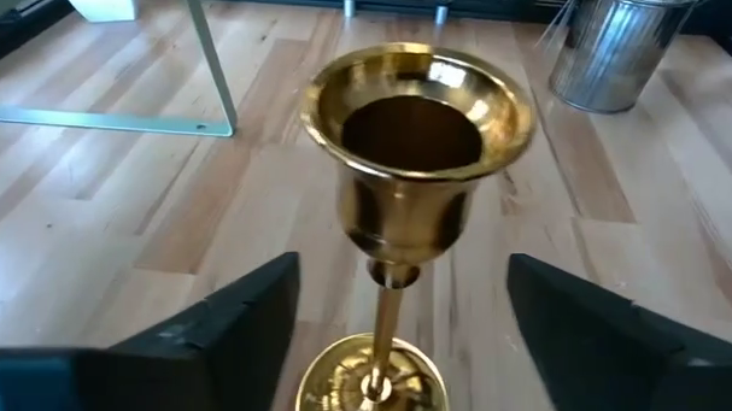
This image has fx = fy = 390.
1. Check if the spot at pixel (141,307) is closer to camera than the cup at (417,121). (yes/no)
No.
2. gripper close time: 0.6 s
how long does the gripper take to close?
0.6 s
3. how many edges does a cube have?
12 edges
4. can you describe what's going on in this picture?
a shiny gold-coloured metal piece with a flared top, a narrow stem and a round base stands between two dark gripper fingers. it's on a light wooden surface made of strips. behind it there's a bent metal bar, part of a white object and a silver metal bucket.
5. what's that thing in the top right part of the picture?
it's a silver metal bucket.
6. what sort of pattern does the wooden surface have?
it's made of long wood strips in mixed lighter and darker tan shades.
